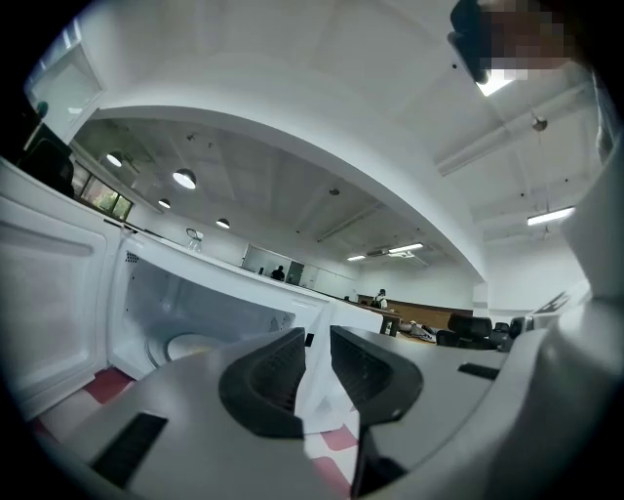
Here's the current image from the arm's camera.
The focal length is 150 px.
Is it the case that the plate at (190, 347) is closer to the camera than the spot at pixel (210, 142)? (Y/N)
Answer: Y
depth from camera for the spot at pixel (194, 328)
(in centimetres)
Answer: 31.2 cm
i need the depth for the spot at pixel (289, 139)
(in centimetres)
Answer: 108.4 cm
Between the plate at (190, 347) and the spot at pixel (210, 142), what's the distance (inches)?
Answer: 151.2 in
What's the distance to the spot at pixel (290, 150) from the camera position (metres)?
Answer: 1.199 m
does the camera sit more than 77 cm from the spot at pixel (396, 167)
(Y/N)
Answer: Y
